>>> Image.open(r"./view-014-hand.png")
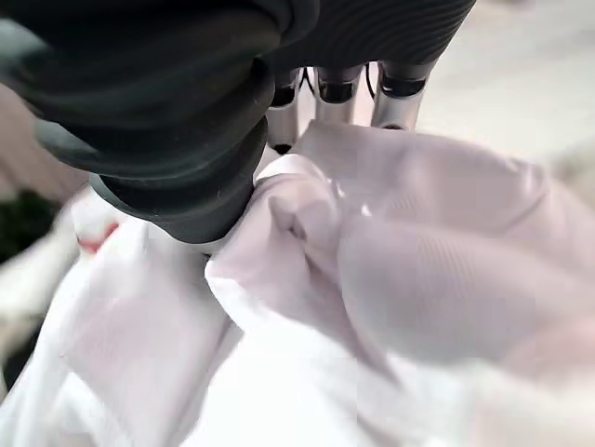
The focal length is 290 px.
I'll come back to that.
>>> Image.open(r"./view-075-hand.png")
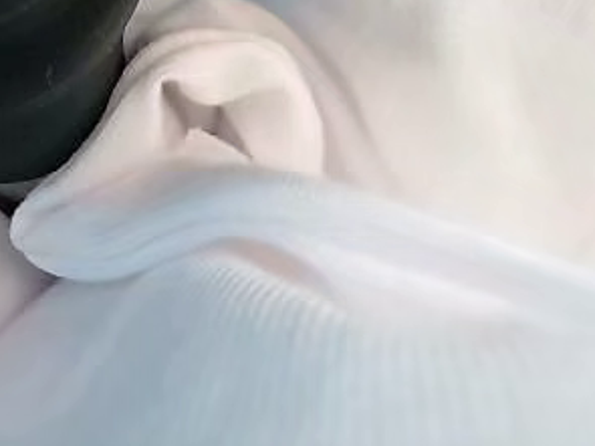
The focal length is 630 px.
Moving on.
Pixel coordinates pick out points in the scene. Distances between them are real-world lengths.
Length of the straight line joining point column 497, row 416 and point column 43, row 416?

Going straight from point column 497, row 416 to point column 43, row 416 covers 5.2 centimeters.

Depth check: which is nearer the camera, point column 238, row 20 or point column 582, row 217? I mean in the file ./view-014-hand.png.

Of point column 238, row 20 and point column 582, row 217, the lower depth value goes to point column 238, row 20.

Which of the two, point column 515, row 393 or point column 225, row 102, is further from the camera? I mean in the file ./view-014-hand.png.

Of point column 515, row 393 and point column 225, row 102, the one sitting further away is point column 515, row 393.

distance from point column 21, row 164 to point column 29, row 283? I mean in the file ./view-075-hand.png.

The direct distance between point column 21, row 164 and point column 29, row 283 works out to 1.6 centimeters.

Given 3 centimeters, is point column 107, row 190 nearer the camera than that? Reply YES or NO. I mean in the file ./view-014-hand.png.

NO

